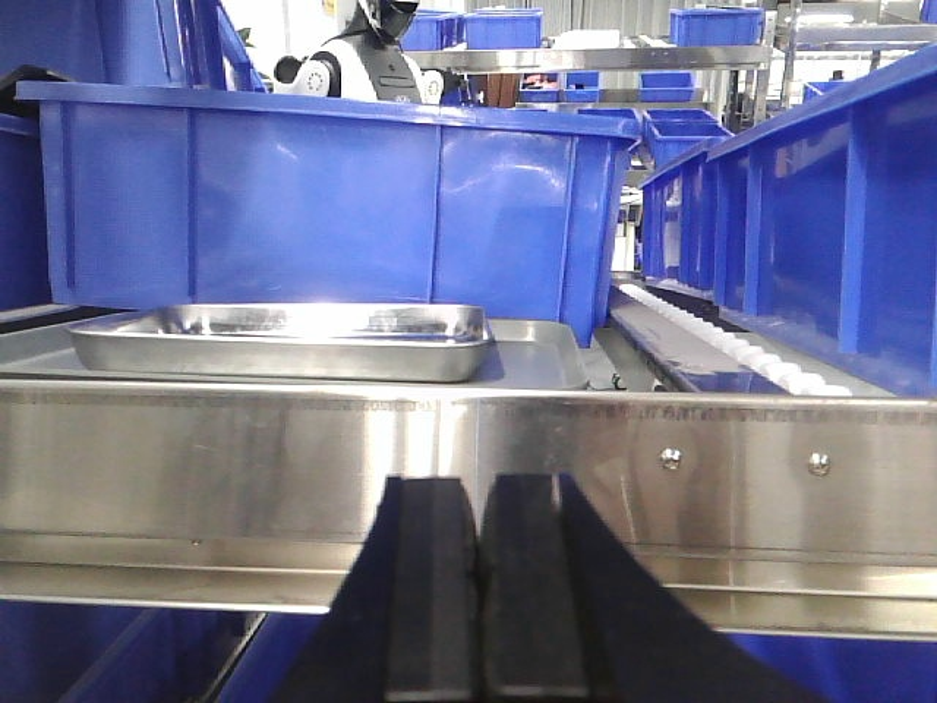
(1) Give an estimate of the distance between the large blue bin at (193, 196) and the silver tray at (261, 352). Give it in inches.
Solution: Roughly 9.7 inches.
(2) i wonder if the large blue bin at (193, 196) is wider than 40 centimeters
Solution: No.
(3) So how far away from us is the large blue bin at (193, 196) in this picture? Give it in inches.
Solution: Depth: 21.9 inches.
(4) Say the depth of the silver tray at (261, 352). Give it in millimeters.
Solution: The silver tray at (261, 352) sits about 364 millimeters away.
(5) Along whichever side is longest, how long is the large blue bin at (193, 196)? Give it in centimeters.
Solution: That's around 43.8 centimeters.
